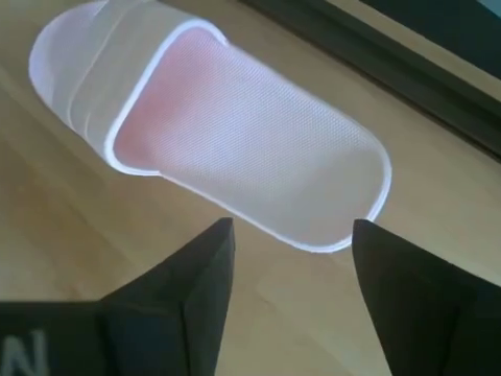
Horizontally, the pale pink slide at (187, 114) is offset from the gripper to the left.
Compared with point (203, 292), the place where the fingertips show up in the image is higher.
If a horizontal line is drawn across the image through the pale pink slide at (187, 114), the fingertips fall below it.
